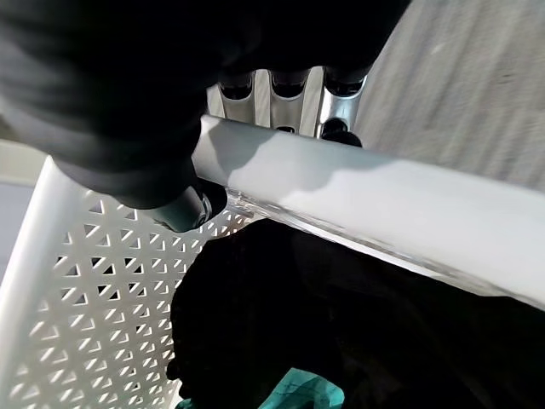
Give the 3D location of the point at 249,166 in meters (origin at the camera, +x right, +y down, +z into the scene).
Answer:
(-0.004, -0.019, 0.101)

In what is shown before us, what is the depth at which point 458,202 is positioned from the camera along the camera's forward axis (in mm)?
77

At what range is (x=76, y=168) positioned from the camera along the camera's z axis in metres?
0.067

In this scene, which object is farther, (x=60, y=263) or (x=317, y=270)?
(x=317, y=270)

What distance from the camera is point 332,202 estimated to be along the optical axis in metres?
0.090

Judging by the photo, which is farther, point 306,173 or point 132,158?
point 306,173

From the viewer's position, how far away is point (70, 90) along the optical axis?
0.049 metres

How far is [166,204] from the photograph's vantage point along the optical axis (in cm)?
8.4

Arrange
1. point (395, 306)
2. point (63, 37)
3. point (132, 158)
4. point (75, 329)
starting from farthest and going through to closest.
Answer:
point (395, 306)
point (75, 329)
point (132, 158)
point (63, 37)

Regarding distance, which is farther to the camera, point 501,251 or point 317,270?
point 317,270

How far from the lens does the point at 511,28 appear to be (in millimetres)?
574

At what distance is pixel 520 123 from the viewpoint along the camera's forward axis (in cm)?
56.0

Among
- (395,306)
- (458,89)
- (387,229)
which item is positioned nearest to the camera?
(387,229)

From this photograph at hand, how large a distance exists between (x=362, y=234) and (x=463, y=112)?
2.540 ft

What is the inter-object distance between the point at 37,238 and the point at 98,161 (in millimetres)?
51

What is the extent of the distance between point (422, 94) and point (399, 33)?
222 mm

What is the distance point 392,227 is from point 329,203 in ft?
0.068

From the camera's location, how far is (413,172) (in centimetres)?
8.3

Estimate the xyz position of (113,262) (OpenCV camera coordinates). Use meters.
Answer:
(-0.064, 0.020, 0.119)

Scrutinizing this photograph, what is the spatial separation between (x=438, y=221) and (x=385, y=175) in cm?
2.0

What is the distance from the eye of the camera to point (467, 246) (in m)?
0.075

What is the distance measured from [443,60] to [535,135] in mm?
299

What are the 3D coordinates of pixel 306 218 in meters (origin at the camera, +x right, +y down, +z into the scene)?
(0.018, 0.000, 0.103)
